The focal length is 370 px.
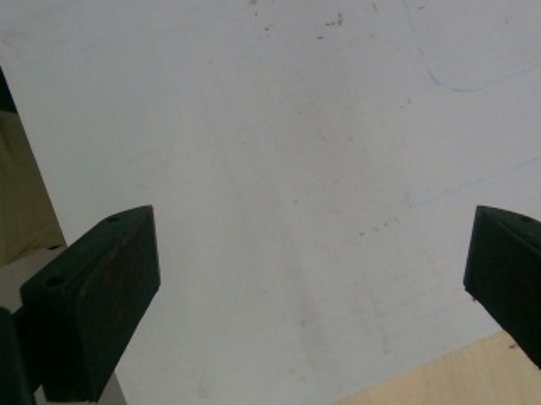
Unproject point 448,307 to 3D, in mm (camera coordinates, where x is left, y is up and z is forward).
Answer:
(-144, -85, 293)

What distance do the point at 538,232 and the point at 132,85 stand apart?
26.1 centimetres

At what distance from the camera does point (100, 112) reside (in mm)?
263

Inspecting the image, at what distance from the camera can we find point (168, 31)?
26.7cm

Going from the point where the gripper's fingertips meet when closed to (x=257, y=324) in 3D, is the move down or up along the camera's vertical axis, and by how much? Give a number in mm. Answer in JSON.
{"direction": "down", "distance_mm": 86}

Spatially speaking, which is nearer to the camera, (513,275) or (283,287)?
(513,275)

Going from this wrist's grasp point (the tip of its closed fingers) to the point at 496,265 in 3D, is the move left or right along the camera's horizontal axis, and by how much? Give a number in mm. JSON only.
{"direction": "right", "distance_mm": 43}

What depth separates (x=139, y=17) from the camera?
0.869ft

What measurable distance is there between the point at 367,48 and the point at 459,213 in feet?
0.495

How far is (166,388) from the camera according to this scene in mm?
269

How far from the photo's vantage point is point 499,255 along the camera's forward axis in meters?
0.084

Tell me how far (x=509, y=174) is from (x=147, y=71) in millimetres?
297

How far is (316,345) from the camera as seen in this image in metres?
0.281

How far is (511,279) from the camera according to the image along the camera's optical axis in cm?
8.0

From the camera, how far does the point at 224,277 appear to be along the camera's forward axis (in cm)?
27.3

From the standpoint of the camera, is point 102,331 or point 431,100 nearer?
point 102,331

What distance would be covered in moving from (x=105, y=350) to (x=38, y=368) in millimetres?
11

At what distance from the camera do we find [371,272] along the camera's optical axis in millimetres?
286

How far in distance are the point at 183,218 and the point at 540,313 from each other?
0.230 meters

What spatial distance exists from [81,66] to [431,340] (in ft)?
1.104

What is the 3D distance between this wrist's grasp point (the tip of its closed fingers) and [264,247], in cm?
16.7

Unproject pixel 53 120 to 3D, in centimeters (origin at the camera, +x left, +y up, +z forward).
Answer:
(15.3, 5.8, 26.0)

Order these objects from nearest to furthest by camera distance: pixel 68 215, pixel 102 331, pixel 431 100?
1. pixel 102 331
2. pixel 68 215
3. pixel 431 100

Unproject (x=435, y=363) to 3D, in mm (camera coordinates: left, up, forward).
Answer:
(-133, -130, 292)

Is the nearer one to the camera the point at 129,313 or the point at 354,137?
the point at 129,313

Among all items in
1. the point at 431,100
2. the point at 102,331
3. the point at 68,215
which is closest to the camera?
the point at 102,331

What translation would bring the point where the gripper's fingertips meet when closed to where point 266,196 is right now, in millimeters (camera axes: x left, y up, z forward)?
(14, 11, 164)
